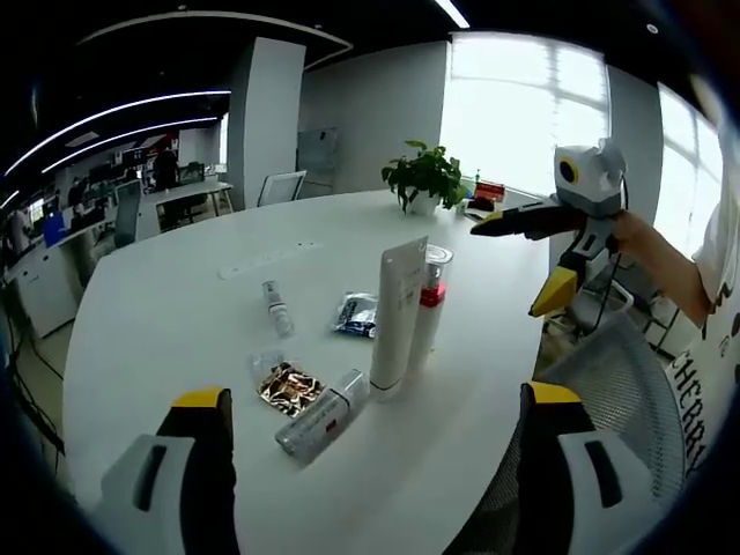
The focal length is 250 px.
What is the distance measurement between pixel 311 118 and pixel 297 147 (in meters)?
0.515

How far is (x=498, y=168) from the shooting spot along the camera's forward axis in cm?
203.7

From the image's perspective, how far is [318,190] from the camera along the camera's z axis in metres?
3.437

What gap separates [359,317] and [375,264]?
21.2 cm

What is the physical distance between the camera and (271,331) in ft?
1.125

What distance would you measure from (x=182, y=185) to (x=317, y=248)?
3309 mm

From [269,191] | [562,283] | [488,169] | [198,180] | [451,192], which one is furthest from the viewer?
[198,180]

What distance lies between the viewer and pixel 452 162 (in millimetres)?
1005

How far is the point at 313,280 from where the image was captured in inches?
19.11

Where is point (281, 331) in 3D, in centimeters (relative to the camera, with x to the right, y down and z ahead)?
(-13.7, 7.9, 33.5)

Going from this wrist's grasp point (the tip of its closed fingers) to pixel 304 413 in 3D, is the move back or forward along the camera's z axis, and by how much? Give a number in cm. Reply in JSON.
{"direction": "forward", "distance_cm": 8.2}

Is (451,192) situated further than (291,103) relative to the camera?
No

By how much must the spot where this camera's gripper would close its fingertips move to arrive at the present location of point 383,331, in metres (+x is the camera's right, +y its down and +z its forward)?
(0.009, -0.006, 0.075)

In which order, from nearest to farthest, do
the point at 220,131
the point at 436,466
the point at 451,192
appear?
the point at 436,466, the point at 451,192, the point at 220,131

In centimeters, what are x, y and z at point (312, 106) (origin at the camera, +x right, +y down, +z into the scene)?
(-96.0, -261.2, 301.2)

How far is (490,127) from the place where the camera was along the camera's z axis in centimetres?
190.8

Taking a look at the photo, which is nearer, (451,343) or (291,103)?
(451,343)

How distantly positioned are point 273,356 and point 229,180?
3.102 metres

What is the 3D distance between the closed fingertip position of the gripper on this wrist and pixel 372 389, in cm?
14.4

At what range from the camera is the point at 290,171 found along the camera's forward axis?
2780 millimetres

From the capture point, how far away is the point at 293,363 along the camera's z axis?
0.294 m

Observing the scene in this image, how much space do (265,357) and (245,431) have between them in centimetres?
11.4

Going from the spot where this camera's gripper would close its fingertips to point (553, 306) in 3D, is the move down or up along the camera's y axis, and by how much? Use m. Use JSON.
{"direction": "up", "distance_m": 0.028}

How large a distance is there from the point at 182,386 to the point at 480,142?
8.858ft

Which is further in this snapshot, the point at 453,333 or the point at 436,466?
the point at 453,333

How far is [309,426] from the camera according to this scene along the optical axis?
0.633 feet

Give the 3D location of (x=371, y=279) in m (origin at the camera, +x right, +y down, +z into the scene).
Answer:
(-0.007, 0.004, 0.511)
